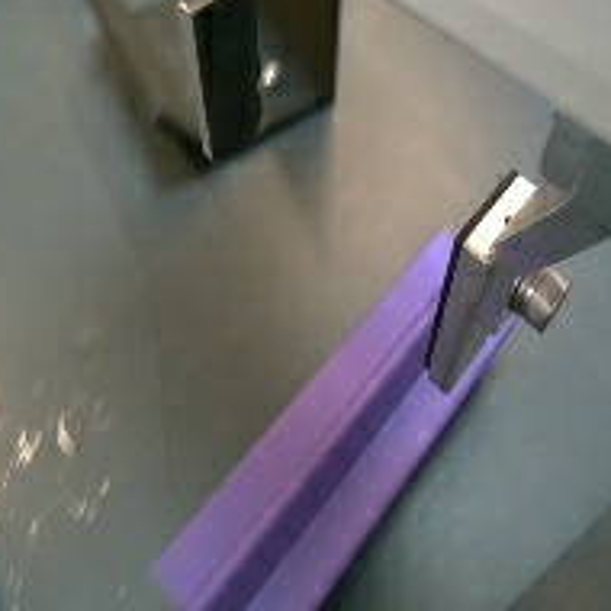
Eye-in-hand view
(1) Distance, the surface at (x=487, y=191) to the surface at (x=535, y=146)? Measure in centimeters. Digits only.
Solution: 4.3
(2) Quick one: the surface at (x=361, y=178) nearer the lens than the surface at (x=548, y=445)?
Solution: no
(3) depth of the surface at (x=78, y=252)
Measure in centimeters. Digits only.
Solution: 24.3
